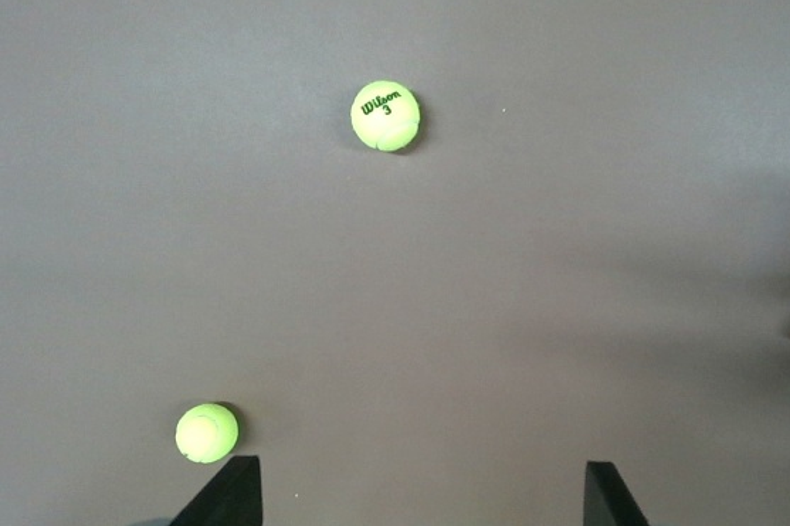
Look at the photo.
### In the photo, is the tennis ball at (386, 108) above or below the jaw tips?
above

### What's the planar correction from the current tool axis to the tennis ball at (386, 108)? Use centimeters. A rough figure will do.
6 to the left, then 20 up

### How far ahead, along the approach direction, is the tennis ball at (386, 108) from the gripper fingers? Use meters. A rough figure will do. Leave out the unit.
0.39

